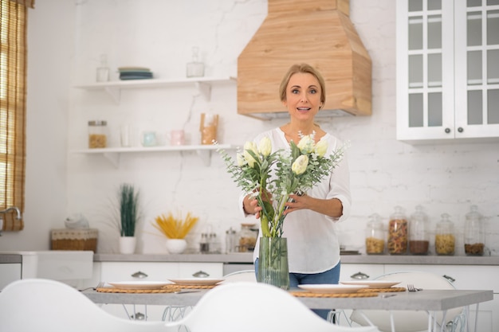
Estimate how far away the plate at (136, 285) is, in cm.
249.6
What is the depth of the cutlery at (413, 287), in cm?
249.4
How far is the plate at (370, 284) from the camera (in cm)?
249.2
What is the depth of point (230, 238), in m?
5.059
